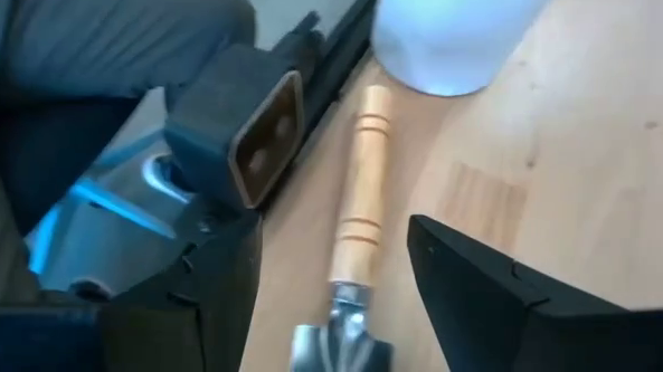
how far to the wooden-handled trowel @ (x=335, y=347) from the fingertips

Approximately 0.045 m.

